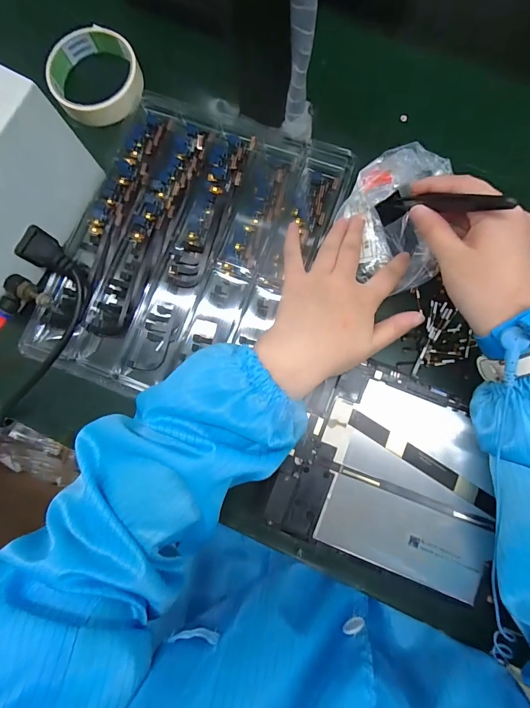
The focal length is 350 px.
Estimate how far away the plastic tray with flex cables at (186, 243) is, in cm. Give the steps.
Edges: (256, 122), (117, 386)
Actual size ≈ 27.4 cm
Size in the image = √((256 − 117)² + (386 − 122)²) = 298 px
Depth = focal length × actual size ÷ size in the image = 350 × 27.4 ÷ 298 = 32.2 cm
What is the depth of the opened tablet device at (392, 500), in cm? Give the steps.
Edges: (277, 476), (490, 561)
Actual size ≈ 18.1 cm
Size in the image = √((490 − 277)² + (561 − 476)²) = 229 px
Depth = focal length × actual size ÷ size in the image = 350 × 18.1 ÷ 229 = 27.7 cm
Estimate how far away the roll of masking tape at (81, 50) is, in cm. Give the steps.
Edges: (94, 24), (94, 127)
Actual size ≈ 9.8 cm
Size in the image = 127 − 24 = 103 px
Depth = focal length × actual size ÷ size in the image = 350 × 9.8 ÷ 103 = 33.3 cm
